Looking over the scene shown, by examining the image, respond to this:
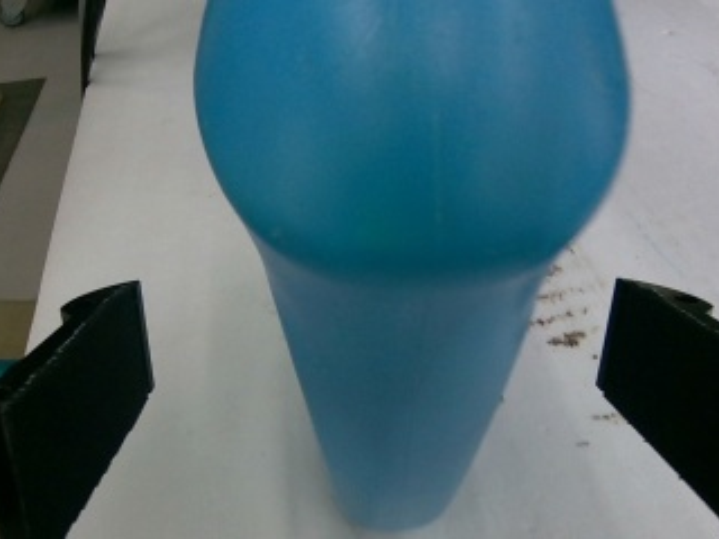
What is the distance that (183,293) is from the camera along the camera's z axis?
231 mm

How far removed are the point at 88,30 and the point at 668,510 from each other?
47.5 centimetres

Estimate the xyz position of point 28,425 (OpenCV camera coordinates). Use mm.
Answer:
(-42, 20, 58)

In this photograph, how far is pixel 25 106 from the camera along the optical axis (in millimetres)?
1512

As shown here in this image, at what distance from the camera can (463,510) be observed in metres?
0.17

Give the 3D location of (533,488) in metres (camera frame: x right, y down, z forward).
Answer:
(0.061, 0.078, 0.178)

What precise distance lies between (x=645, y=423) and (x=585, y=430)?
4.44 inches

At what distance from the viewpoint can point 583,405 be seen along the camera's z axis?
19.6 centimetres

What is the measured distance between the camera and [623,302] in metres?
0.09

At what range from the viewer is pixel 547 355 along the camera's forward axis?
209 millimetres

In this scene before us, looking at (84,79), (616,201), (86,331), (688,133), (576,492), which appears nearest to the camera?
(86,331)

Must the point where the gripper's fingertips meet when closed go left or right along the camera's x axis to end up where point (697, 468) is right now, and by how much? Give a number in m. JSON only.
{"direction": "right", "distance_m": 0.050}

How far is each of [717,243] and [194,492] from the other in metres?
0.26

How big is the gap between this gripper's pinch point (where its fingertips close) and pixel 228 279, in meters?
0.14

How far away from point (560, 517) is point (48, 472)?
0.547 ft

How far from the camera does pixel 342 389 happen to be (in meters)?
0.08

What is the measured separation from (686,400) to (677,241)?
19.7 centimetres

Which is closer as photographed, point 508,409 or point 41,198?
point 508,409

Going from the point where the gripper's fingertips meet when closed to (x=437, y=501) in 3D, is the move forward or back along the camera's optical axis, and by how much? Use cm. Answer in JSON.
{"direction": "forward", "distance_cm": 3.0}

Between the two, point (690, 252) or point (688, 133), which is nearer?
point (690, 252)

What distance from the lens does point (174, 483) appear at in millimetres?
179

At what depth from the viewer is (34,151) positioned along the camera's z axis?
54.11 inches

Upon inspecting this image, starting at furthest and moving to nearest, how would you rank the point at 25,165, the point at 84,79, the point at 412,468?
the point at 25,165
the point at 84,79
the point at 412,468

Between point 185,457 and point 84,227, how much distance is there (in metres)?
0.15

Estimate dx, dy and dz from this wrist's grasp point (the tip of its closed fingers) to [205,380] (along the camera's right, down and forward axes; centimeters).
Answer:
(-6.5, 4.1, 9.1)

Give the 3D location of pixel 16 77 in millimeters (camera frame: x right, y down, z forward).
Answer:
(-1209, -680, 1619)

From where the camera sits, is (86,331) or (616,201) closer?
(86,331)
